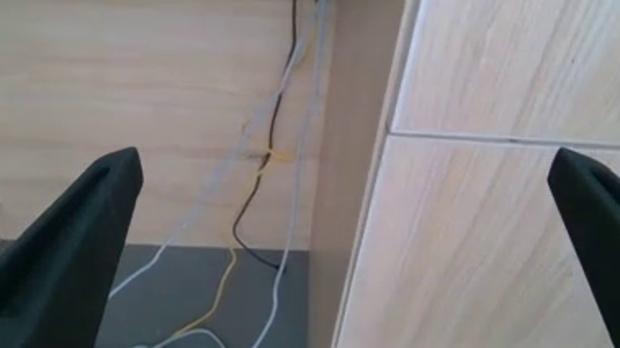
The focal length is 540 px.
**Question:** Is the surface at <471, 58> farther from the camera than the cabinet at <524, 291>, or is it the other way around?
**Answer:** the cabinet at <524, 291>

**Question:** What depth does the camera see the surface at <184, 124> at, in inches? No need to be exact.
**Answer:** Looks like 41 in.

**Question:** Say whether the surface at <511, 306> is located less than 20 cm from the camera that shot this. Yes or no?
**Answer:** No

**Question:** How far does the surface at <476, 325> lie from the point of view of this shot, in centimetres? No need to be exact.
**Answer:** About 55 cm from the camera.

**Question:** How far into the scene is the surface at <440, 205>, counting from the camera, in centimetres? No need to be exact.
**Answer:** It's roughly 41 cm from the lens.

